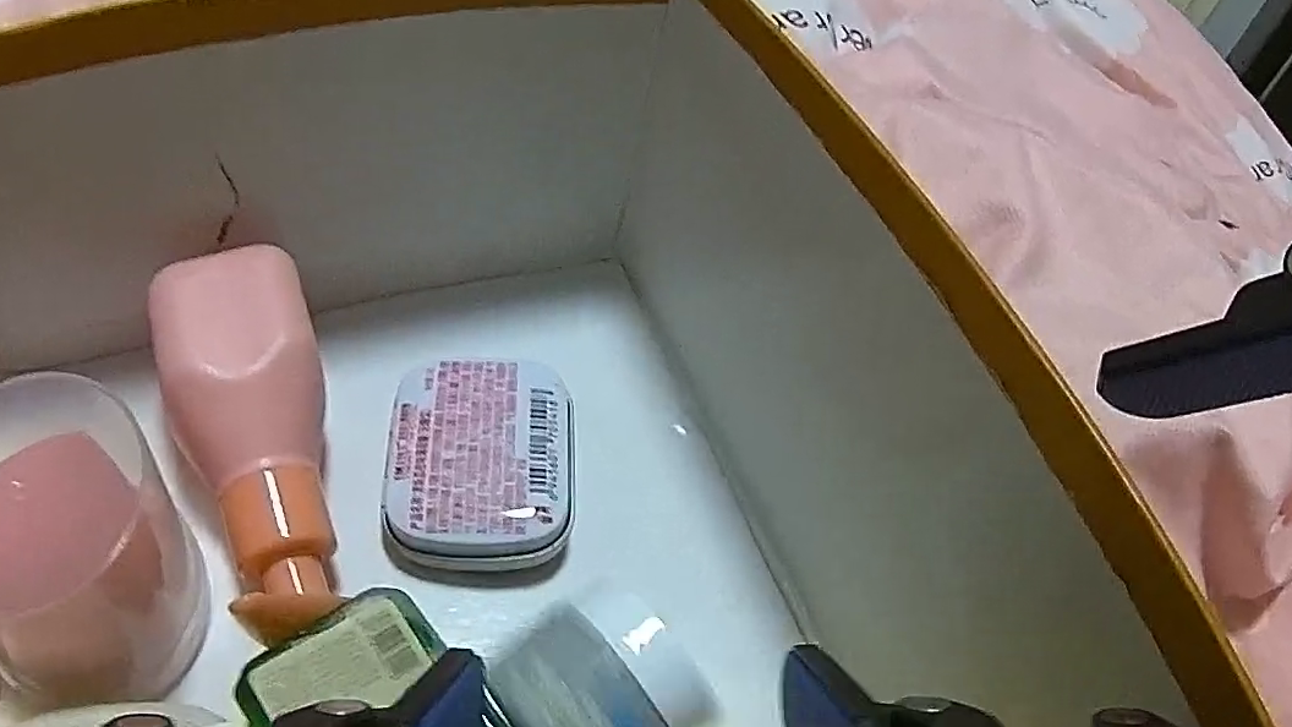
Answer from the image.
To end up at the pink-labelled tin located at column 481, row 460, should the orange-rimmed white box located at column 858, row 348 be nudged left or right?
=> Left
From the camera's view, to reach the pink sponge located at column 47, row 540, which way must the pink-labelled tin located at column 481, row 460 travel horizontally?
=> Left
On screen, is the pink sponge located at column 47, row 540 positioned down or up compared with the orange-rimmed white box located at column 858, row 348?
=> Down
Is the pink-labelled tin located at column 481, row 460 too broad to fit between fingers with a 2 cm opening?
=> Yes
